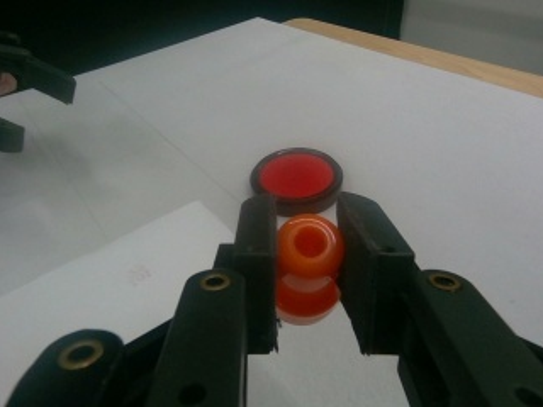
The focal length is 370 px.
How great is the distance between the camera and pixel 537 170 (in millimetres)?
270

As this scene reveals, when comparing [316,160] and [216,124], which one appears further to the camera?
[216,124]

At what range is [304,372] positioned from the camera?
0.18 meters

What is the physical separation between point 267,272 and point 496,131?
1.034 feet

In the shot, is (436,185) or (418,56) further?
(418,56)

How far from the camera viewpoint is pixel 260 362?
0.18m

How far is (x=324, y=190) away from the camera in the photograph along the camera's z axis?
0.26 metres

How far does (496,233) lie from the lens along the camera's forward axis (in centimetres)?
22.9

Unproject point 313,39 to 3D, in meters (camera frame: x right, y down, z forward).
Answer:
(0.060, -0.235, 0.526)

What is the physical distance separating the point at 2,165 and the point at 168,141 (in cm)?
15.8

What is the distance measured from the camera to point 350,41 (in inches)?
21.91

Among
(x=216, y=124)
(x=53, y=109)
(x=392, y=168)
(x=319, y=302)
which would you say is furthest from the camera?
(x=53, y=109)

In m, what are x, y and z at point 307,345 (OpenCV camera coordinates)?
(0.019, 0.072, 0.187)

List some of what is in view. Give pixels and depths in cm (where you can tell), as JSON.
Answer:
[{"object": "red dish", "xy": [296, 178], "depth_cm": 27.2}, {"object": "paper", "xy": [111, 297], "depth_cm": 22.2}, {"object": "orange ring-shaped bead", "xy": [309, 246]}]

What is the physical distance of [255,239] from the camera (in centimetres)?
8.2

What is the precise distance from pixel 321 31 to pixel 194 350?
637mm

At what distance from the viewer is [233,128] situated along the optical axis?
0.36 m

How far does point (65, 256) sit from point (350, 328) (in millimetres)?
195
